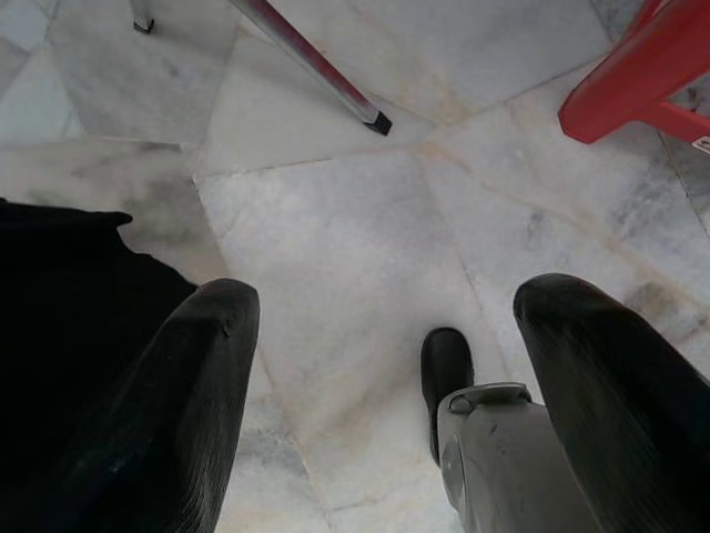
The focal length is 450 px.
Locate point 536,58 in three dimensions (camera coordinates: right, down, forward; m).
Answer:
(0.241, -0.295, 0.631)

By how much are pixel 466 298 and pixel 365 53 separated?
37.9 cm

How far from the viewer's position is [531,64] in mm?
631

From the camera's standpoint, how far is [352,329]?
0.642 metres

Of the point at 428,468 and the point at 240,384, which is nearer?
the point at 240,384

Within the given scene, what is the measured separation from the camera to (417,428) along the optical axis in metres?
0.628

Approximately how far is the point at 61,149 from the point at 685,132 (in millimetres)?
853

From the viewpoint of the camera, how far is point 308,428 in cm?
64.3

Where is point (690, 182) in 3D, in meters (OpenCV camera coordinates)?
(0.436, -0.116, 0.606)

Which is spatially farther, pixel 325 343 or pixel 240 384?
pixel 325 343

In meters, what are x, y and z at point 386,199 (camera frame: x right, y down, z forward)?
(0.033, -0.098, 0.643)

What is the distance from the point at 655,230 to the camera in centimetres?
60.8

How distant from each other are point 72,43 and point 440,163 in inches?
23.93

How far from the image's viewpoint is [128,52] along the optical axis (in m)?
0.693

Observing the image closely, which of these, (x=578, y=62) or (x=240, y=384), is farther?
(x=578, y=62)

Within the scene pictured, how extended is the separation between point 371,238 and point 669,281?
1.321ft

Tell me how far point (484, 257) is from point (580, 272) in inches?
5.12

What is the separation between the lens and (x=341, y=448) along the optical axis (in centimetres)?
63.7

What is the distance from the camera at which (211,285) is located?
9.4 cm

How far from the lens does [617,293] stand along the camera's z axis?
0.611 meters

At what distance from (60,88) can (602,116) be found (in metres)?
0.790
